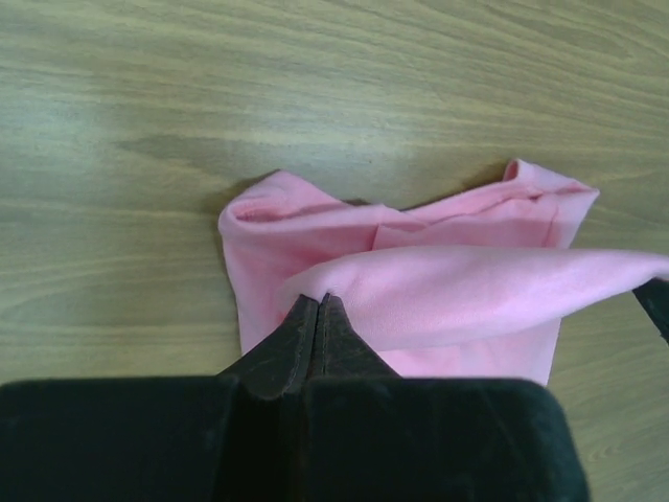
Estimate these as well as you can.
**Question:** I need to know whether the cloth at pixel <458, 287> is less than 3 centimeters from the hand's fingertips. Return a boolean.
**Answer:** false

